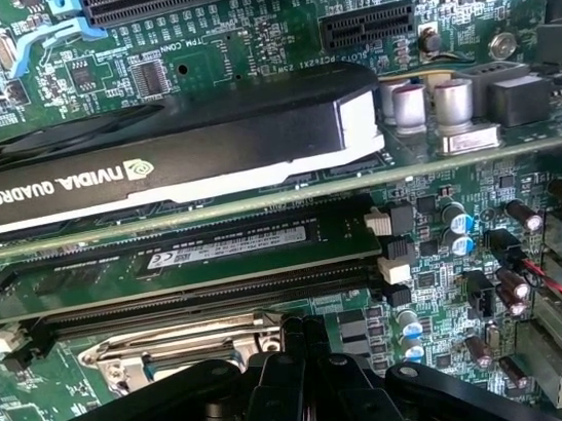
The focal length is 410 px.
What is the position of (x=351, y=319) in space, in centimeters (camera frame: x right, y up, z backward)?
(2.9, -4.4, -16.4)

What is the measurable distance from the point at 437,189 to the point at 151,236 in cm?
10.7

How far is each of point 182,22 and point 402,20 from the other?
0.212 ft

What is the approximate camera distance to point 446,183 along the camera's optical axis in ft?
0.479

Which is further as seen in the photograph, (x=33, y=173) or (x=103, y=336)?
(x=103, y=336)

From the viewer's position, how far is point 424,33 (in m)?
0.123

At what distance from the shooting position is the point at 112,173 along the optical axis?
6.6 cm

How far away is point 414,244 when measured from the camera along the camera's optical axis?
0.156m

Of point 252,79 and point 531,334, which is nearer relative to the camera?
point 252,79

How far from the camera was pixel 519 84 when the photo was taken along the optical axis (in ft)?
0.230

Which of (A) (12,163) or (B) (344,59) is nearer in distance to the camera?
(A) (12,163)

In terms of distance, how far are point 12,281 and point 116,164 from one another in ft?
0.373

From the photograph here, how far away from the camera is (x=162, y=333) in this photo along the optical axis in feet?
0.559

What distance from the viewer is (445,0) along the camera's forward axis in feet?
0.391

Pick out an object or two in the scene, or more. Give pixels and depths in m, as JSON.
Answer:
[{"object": "memory stick", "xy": [220, 246], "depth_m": 0.137}, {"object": "green motherboard", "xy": [251, 47], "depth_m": 0.124}, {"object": "dark socket", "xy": [175, 341], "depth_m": 0.170}, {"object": "black graphics card", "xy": [167, 150], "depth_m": 0.065}]

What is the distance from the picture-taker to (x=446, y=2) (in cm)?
12.0

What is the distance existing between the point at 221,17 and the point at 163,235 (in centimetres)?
7.9

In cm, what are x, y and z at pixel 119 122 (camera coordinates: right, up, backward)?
(-3.6, 2.0, -9.0)
